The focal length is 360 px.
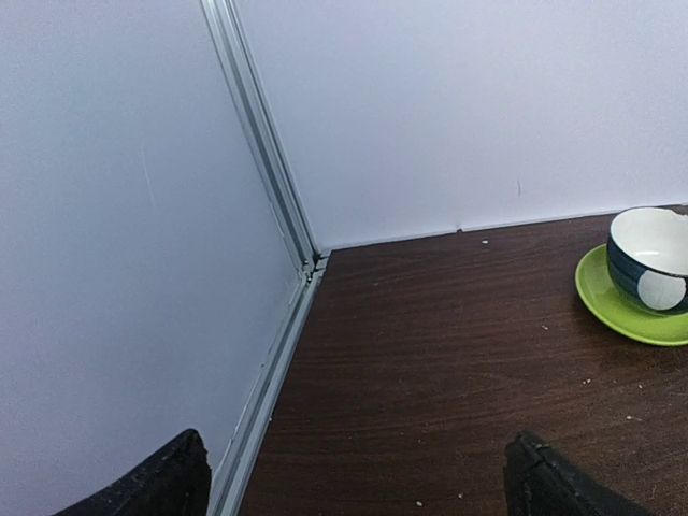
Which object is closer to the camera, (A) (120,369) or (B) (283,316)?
(A) (120,369)

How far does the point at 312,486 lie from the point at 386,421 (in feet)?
0.24

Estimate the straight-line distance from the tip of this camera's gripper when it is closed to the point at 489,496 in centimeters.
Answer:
15.0

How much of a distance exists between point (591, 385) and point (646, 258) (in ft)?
0.51

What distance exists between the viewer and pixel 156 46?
0.26 m

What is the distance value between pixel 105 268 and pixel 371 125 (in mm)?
344

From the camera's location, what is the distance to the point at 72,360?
16.5cm

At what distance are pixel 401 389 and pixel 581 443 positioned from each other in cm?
14.4

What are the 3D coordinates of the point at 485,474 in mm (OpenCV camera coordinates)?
(85, 131, 195)

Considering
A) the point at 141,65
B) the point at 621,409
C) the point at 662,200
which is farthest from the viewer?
the point at 662,200

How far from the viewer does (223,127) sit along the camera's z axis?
36.5cm

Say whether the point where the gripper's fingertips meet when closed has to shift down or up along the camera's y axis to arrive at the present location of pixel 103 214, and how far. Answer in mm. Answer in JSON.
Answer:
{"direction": "up", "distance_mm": 90}

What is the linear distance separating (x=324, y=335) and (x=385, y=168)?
0.23 meters

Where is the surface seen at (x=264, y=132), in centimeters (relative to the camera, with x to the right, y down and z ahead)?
(-11.2, -17.4, 43.1)

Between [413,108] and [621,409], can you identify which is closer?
[621,409]

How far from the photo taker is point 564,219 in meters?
0.42

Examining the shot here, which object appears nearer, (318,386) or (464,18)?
(318,386)

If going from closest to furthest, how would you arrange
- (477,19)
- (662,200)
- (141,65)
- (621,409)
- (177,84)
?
(621,409) < (141,65) < (177,84) < (477,19) < (662,200)

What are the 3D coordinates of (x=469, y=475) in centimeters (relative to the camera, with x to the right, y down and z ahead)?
(7.5, 13.3, 19.8)

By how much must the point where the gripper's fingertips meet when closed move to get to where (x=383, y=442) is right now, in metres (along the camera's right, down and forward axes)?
(0.021, 0.071, 0.145)

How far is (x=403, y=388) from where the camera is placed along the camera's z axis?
275mm

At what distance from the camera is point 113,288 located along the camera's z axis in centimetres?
20.7

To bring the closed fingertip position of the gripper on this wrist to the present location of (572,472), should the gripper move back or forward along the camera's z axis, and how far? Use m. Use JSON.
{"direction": "back", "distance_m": 0.029}

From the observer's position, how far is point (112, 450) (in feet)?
0.57

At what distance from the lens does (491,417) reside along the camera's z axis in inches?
9.03

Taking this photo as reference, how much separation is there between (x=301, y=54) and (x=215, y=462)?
0.45 meters

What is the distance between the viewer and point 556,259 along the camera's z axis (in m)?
0.35
